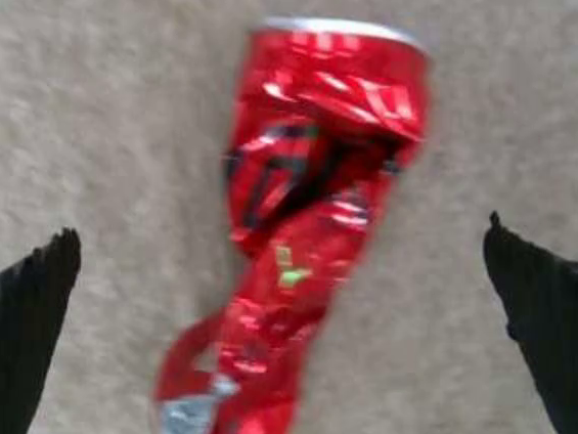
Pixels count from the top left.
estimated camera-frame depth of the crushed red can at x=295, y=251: 14.6 centimeters
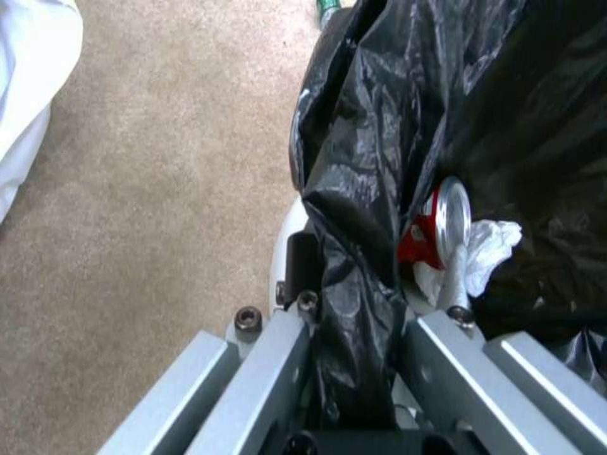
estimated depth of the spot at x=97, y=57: 52.1 centimeters
